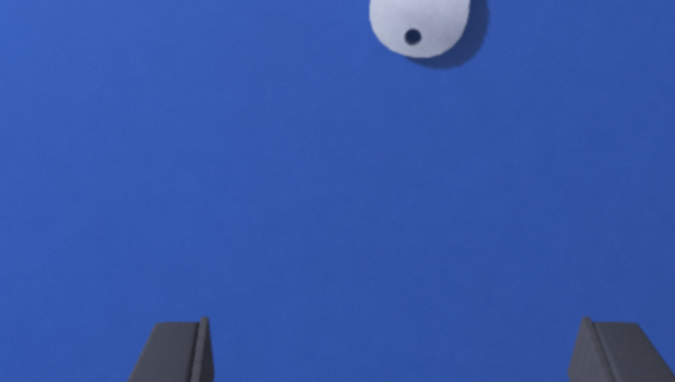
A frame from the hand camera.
Seen from the camera, the spot at (573, 47) lies at a depth of 187 millimeters.
Comparing the spot at (197, 246) and the spot at (590, 60), the more distant object is the spot at (197, 246).
In this image, the depth of the spot at (352, 63) is roughly 198 millimeters.
In this image, the spot at (159, 185) is behind the spot at (363, 0) by roughly 29 millimeters.
